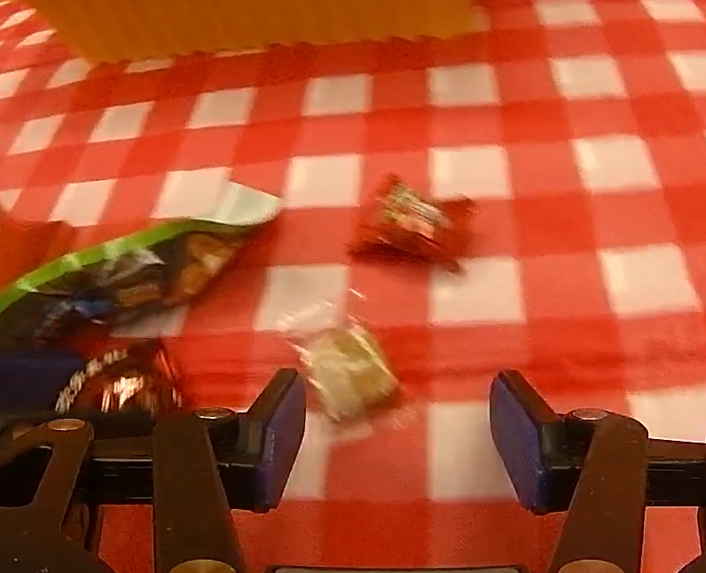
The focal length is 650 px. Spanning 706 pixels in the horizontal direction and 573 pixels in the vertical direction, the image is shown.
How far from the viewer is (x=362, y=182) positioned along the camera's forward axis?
24.5 cm

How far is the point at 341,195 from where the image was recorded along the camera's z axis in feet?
0.796

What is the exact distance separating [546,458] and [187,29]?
0.941 feet

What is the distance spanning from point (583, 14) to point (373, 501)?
0.822ft

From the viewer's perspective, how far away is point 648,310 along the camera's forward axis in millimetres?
186

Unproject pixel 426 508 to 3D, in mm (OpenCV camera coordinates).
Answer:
(18, 57, 163)

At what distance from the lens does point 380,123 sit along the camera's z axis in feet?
0.873

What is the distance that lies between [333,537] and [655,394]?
0.312ft

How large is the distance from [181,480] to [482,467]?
0.350 ft

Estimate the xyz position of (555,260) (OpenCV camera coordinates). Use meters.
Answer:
(0.065, -0.008, 0.206)

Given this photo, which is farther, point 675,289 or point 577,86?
point 577,86

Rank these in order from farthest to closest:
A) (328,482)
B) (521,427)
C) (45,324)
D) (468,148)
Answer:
(468,148) → (45,324) → (328,482) → (521,427)

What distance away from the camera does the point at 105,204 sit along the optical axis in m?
0.266

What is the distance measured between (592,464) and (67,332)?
0.181 meters

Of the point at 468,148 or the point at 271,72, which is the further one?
the point at 271,72

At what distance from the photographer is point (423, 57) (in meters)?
0.290

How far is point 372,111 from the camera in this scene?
0.891ft

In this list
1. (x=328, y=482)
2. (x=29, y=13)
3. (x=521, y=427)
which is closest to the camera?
(x=521, y=427)

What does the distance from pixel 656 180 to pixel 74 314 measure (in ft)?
0.676

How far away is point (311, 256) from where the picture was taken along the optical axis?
225mm

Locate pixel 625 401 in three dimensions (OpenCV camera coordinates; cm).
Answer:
(7.4, 3.3, 17.0)

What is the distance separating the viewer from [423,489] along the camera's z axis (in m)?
0.167

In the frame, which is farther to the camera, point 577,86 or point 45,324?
point 577,86
